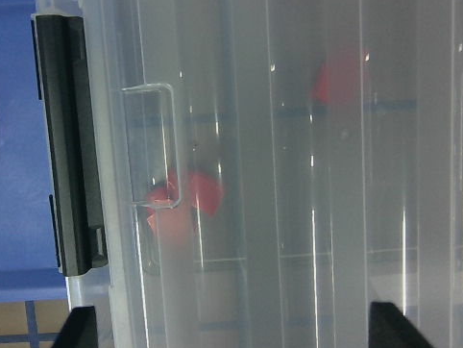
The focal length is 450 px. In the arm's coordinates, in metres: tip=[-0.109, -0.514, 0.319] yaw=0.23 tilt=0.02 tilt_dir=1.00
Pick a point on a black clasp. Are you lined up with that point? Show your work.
Black clasp: at (69, 142)
Going straight down, the gripper lands at: (206, 180)
Offset right in the image: about -0.091 m
Offset up in the image: about 0.054 m
Image right, in the arm's axes = (cos(yaw), sin(yaw)) = (cos(0.23), sin(0.23)) = (0.974, 0.228)
Image up, in the arm's axes = (-sin(yaw), cos(yaw)) = (-0.228, 0.974)
Move = offset right * image right + offset up * image up = -0.091 * (0.974, 0.228) + 0.054 * (-0.228, 0.974) = (-0.101, 0.032) m
Goal = tip + move = (-0.109, -0.514) + (-0.101, 0.032) = (-0.210, -0.482) m
Distance to move = sqrt((-0.101)^2 + 0.032^2) = 0.106 m
Lined up (within 0.02 m)? 0.106 >= 0.02, so no
